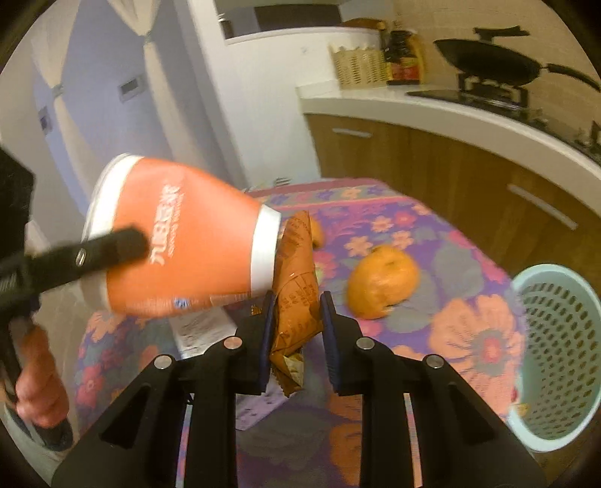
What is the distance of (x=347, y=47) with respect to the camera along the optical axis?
57.3 centimetres

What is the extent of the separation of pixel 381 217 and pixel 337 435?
24.0 centimetres

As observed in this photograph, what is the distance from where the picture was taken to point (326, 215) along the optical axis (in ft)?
1.005

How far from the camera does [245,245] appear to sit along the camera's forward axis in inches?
4.37

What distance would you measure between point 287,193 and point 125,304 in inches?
12.19

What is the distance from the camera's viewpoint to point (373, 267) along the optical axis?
0.592ft

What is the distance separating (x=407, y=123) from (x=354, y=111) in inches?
6.18

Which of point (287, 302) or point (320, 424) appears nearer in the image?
point (287, 302)

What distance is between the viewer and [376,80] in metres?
0.621

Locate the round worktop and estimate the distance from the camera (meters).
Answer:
(443, 225), 0.235 meters

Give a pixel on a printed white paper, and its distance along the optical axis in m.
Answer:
(198, 326), 0.174 m

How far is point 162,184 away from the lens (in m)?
0.110

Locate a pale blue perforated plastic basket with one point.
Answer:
(555, 360)

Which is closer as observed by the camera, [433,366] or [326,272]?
[433,366]

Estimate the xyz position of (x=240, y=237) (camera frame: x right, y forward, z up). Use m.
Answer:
(-0.029, 0.111, 0.003)

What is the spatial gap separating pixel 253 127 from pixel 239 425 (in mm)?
687

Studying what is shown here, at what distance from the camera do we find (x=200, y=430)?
0.040 m

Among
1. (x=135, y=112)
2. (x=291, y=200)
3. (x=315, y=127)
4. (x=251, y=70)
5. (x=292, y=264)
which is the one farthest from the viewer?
(x=135, y=112)

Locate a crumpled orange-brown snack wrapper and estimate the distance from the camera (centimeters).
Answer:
[296,285], 10.6 centimeters

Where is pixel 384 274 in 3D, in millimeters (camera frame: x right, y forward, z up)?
(67, 174, -24)

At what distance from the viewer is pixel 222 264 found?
0.109 metres
